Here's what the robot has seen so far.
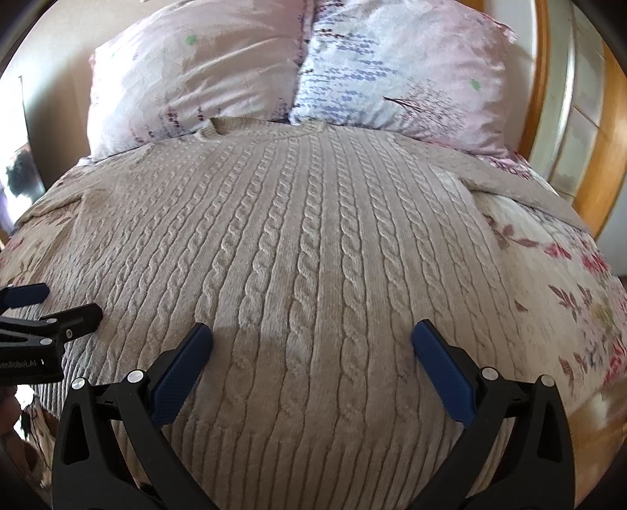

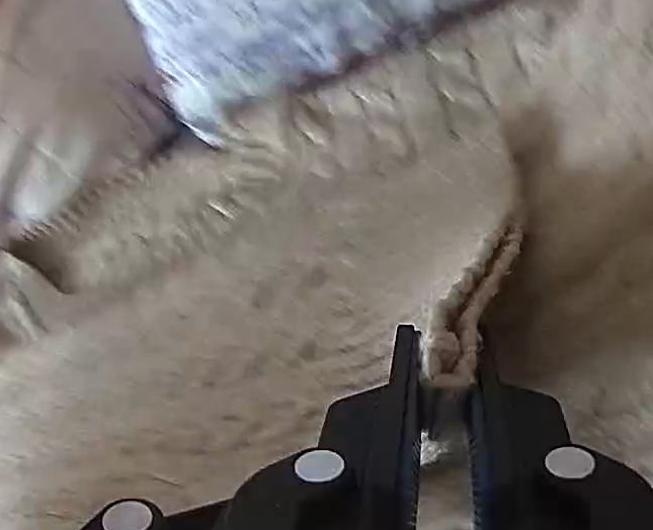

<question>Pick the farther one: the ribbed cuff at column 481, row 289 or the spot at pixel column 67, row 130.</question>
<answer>the spot at pixel column 67, row 130</answer>
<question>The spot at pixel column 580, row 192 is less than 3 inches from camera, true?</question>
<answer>no</answer>
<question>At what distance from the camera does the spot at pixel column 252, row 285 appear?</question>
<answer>approx. 8.2 inches</answer>
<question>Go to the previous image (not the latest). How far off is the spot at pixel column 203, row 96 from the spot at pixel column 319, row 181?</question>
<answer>approx. 11.9 inches</answer>
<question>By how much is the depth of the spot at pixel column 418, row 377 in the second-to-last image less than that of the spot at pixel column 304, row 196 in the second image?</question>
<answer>4.9 inches</answer>
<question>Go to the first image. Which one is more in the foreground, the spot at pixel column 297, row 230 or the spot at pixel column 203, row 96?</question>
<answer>the spot at pixel column 297, row 230</answer>
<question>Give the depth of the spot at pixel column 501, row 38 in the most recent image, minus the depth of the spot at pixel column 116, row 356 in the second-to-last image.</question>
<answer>3.5 inches</answer>
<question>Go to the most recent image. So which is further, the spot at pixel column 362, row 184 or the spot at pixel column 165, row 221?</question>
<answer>the spot at pixel column 165, row 221</answer>
